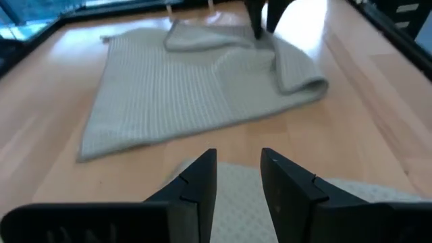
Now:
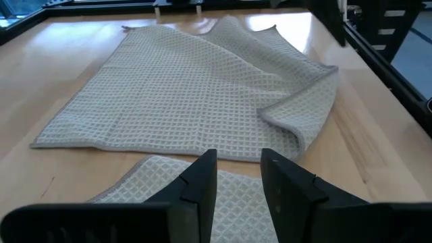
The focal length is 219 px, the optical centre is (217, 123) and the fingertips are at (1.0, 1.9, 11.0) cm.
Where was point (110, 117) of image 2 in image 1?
[140, 117]
